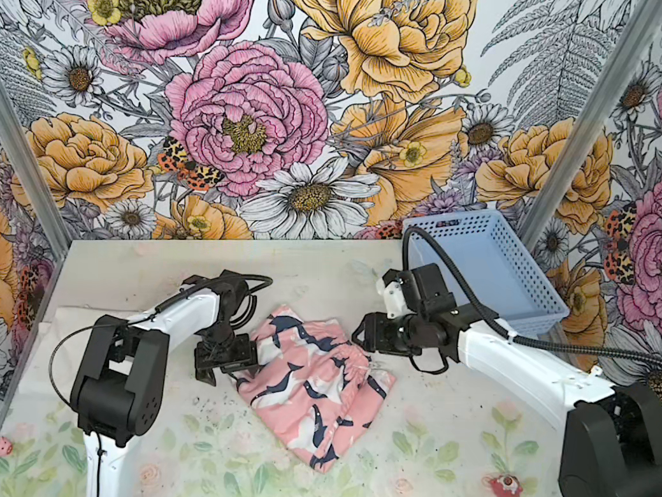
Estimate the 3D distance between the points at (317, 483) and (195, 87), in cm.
78.8
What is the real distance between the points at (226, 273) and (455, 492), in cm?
56.0
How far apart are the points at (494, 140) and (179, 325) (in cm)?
82.0
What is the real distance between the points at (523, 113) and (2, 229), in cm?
111.4
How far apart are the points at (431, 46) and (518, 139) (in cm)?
30.9
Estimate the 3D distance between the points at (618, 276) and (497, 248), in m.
0.30
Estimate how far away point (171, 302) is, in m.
0.67
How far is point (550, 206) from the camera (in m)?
1.16
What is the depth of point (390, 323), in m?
0.81
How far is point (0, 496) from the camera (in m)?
0.84
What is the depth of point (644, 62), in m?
0.88
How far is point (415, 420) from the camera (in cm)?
93.7
